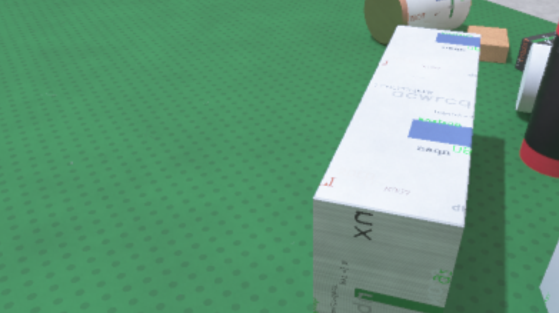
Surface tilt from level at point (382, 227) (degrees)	90
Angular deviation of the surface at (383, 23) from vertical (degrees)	0
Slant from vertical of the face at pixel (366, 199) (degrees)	88
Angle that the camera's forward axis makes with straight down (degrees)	56
